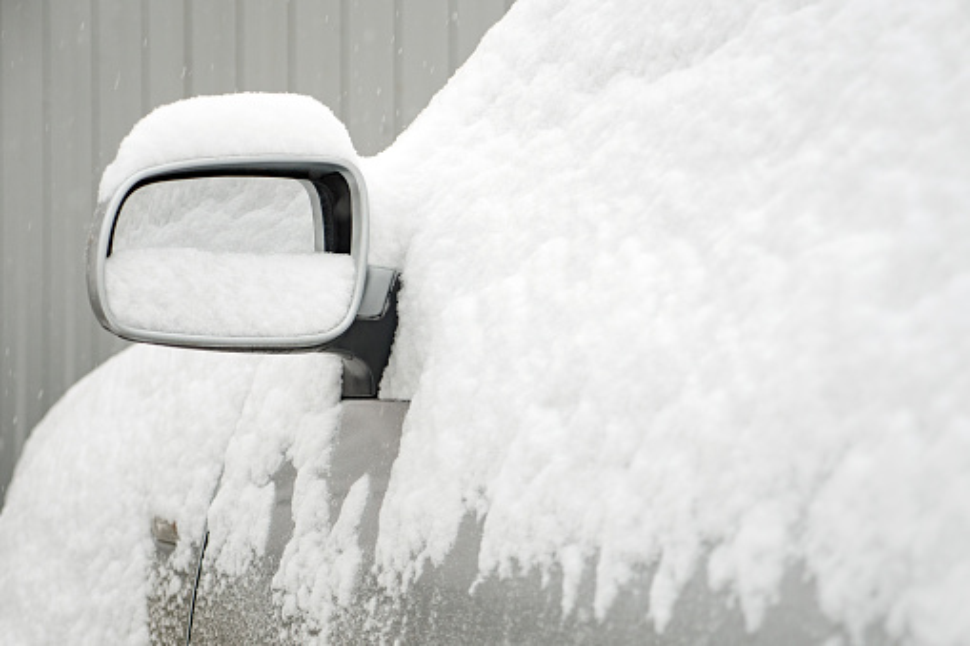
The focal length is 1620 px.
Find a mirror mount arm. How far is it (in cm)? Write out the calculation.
Position in the image: (368, 336)
Endpoints: (353, 397), (387, 269)
Size in the image = sqrt((387 - 353)^2 + (397 - 269)^2) = 132 px
Physical size ≈ 10.9 cm
Depth = focal length * physical size / size in the image = 1620 * 10.9 / 132 = 133.8 cm
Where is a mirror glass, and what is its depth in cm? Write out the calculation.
Position in the image: (227, 260)
Endpoints: (109, 254), (353, 263)
Size in the image = sqrt((353 - 109)^2 + (263 - 254)^2) = 244 px
Physical size ≈ 20.3 cm
Depth = focal length * physical size / size in the image = 1620 * 20.3 / 244 = 134.8 cm
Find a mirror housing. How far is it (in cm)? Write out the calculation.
Position in the image: (271, 260)
Endpoints: (88, 279), (366, 237)
Size in the image = sqrt((366 - 88)^2 + (279 - 237)^2) = 281 px
Physical size ≈ 23.2 cm
Depth = focal length * physical size / size in the image = 1620 * 23.2 / 281 = 133.8 cm
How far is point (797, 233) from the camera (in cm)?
104.8
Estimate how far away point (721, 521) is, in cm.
101.2
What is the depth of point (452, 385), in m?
1.240
